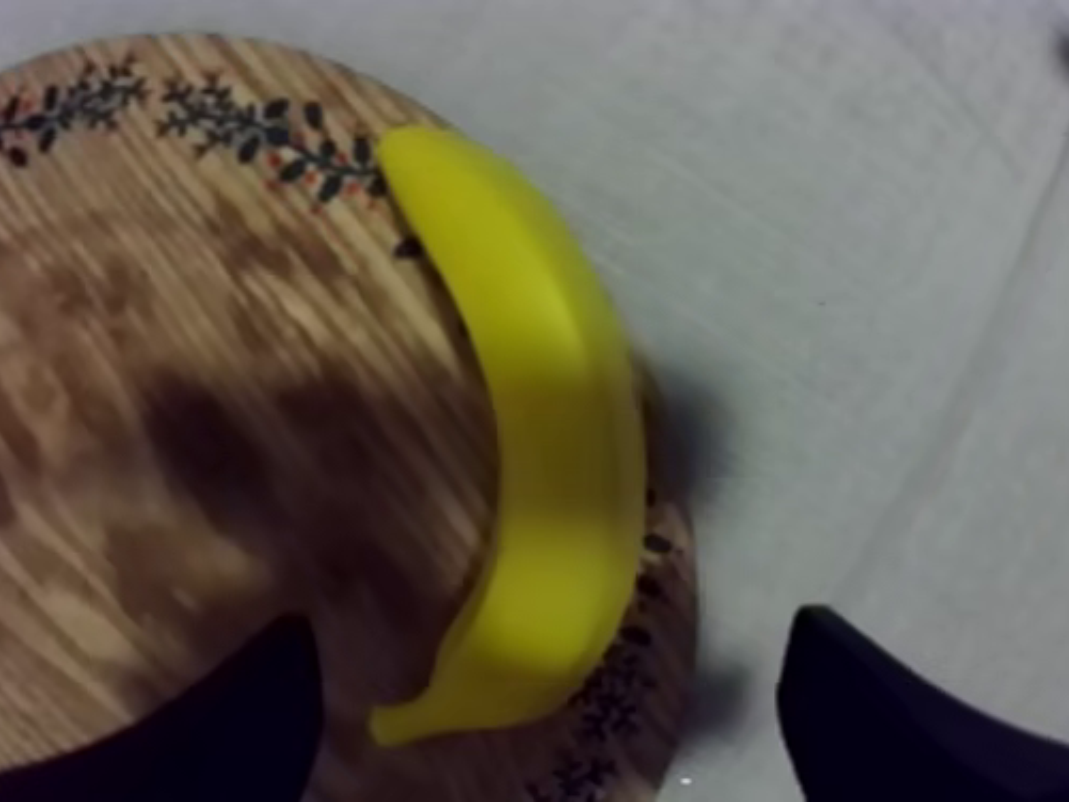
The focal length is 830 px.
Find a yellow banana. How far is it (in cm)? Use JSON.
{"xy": [543, 406], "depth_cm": 18.8}
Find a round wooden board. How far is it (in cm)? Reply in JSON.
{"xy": [52, 427], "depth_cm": 21.9}
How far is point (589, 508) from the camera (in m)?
0.189
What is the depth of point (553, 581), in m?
0.192
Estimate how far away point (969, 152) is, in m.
0.225
